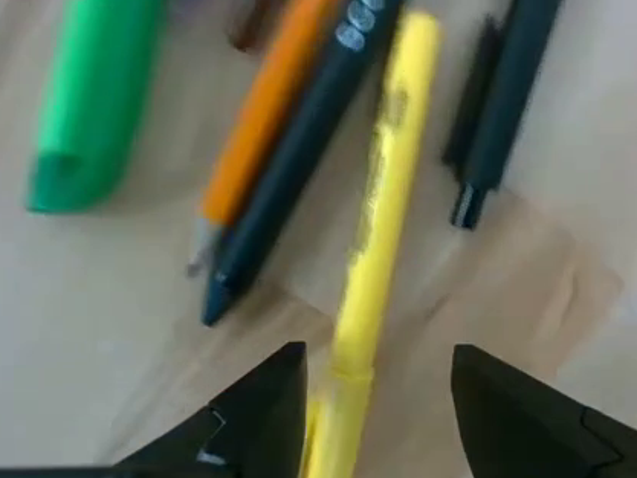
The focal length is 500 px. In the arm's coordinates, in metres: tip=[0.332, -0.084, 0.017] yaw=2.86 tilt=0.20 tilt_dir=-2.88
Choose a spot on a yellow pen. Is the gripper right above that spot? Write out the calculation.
Yellow pen: at (368, 260)
Spot straight below the gripper: (377, 360)
Error right in the image ≈ -0.002 m
Error up in the image ≈ 0.023 m
Image right, in the arm's axes = (cos(yaw), sin(yaw)) = (cos(2.86), sin(2.86)) = (-0.961, 0.278)
Image up, in the arm's axes = (-sin(yaw), cos(yaw)) = (-0.278, -0.961)
Move = error right · image right + error up · image up = -0.002 · (-0.961, 0.278) + 0.023 · (-0.278, -0.961) = (-0.004, -0.023) m
New position = tip + move = (0.332, -0.084) + (-0.004, -0.023) = (0.328, -0.107) m
Length of the move = √((-0.004)² + (-0.023)²) = 0.023 m
Lined up (within 0.02 m)? 0.023 ≥ 0.02, so no
